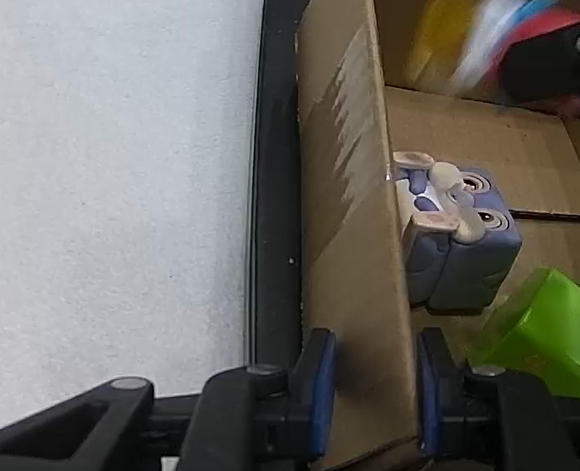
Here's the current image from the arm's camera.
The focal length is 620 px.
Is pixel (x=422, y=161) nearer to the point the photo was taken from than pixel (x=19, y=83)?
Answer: yep
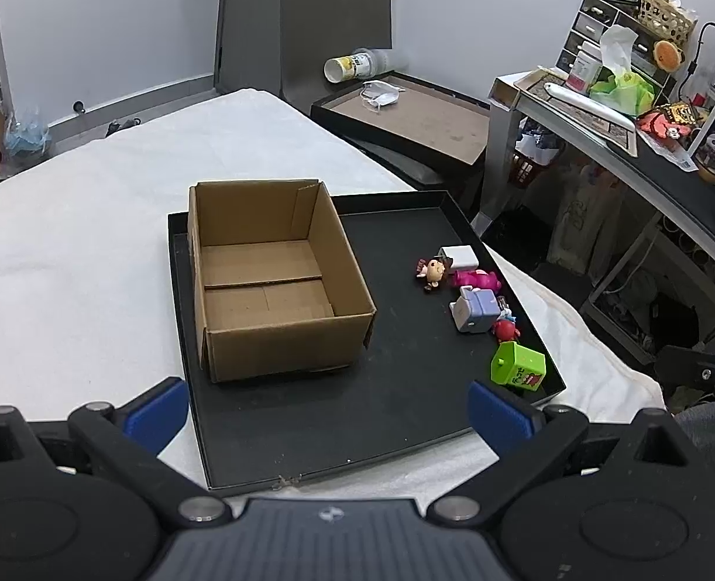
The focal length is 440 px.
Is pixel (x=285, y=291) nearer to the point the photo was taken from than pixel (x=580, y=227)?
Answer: yep
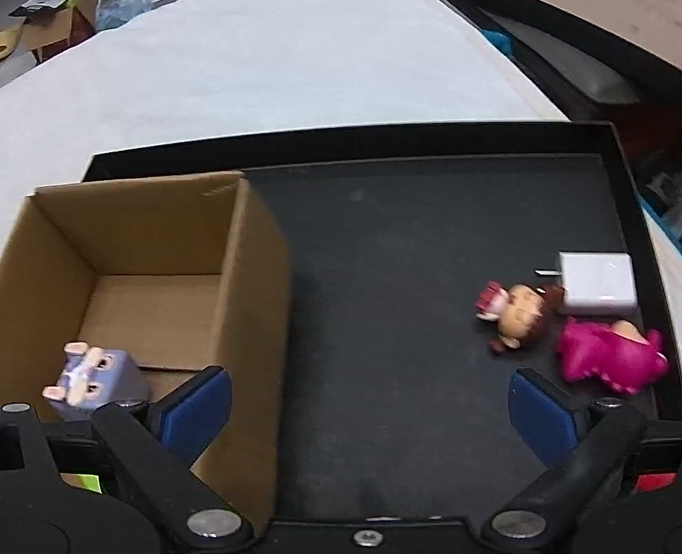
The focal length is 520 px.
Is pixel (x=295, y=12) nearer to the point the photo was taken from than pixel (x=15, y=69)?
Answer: yep
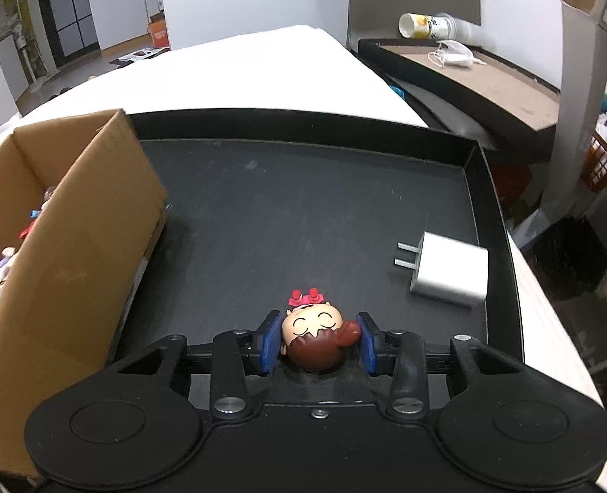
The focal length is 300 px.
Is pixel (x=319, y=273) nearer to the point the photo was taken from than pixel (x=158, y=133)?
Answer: yep
